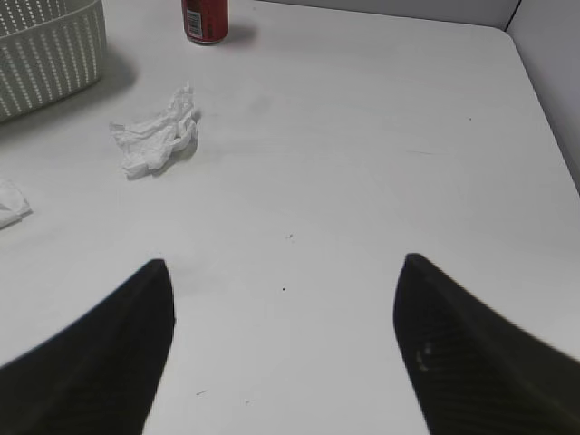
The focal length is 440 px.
For the basket at (53, 40) to line up with the gripper, a person would need to move it in this view to the right.
Horizontal direction the white waste paper wad at (148, 142) must be moved in the image to align with the gripper: right.
In image terms, the vertical direction the basket at (53, 40) must move to reach the white waste paper wad at (148, 142) is down.
